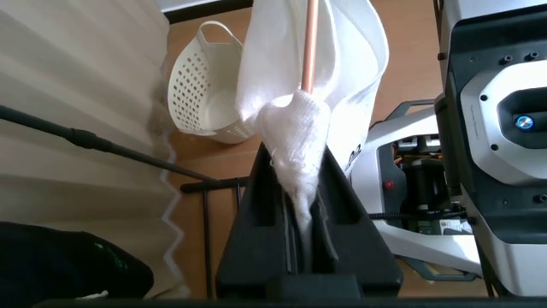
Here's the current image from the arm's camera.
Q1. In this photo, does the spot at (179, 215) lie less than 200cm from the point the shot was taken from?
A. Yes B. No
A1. A

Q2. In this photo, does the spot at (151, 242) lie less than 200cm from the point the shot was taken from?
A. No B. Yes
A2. B

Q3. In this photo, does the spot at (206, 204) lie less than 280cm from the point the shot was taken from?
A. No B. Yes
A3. B

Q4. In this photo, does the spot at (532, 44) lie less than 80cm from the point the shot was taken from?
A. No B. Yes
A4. B

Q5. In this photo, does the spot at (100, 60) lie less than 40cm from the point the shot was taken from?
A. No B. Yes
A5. A

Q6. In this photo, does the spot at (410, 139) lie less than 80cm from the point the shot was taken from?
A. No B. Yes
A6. A

